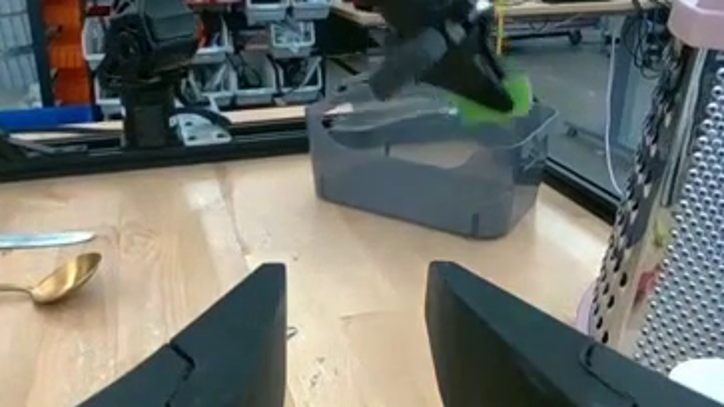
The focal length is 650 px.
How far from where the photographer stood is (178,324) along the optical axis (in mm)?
407

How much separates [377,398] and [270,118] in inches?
18.74

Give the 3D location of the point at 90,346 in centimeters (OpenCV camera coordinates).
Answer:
(-16.6, 8.7, 38.2)

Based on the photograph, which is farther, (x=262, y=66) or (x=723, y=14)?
(x=262, y=66)

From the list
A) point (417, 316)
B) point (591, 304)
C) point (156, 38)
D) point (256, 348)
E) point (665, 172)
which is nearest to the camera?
point (256, 348)

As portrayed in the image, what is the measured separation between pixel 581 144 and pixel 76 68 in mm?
2373

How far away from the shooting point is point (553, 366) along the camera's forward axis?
0.234 ft

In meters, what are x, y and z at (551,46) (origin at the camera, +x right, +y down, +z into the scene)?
(1.437, -1.205, 5.069)

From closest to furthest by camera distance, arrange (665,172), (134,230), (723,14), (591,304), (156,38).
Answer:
(723,14)
(665,172)
(591,304)
(134,230)
(156,38)

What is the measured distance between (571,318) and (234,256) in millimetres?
240

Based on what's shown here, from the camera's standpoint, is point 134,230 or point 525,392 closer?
point 525,392

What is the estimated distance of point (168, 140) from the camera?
0.66m

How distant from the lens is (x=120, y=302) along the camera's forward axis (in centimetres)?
42.6

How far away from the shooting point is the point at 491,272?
1.581ft

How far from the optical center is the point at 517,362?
0.245ft

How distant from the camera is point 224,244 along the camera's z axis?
1.659ft

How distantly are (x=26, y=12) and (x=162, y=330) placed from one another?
97.61 inches

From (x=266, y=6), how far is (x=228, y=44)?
0.625ft

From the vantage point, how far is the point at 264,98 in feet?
7.62

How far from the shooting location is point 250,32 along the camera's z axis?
2264 millimetres

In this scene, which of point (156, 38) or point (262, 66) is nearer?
point (156, 38)

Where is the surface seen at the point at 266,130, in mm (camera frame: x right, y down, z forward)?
(-109, -82, 718)

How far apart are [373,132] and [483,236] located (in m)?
0.15
